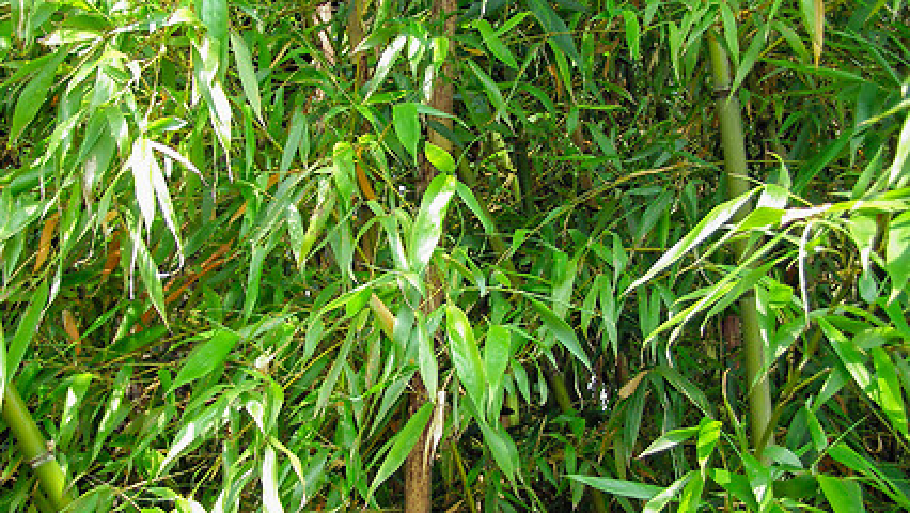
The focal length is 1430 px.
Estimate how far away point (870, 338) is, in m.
1.687
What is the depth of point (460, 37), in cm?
215.3
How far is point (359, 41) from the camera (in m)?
2.304
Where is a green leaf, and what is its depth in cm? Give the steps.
Pixel: (695, 236)
Edge pixels: (626, 291), (759, 189)
Span in pixels = √((759 − 626)² + (291 − 189)²) = 168 px
Physical span ≈ 18.8 cm
Depth = focal length × physical span / span in pixels = 1430 × 18.8 / 168 = 160.0 cm
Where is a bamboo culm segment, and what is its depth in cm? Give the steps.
Pixel: (742, 249)
Edge pixels: (712, 30), (759, 454)
Span in pixels = √((759 − 712)² + (454 − 30)²) = 427 px
Physical span ≈ 62.4 cm
Depth = focal length × physical span / span in pixels = 1430 × 62.4 / 427 = 209.0 cm
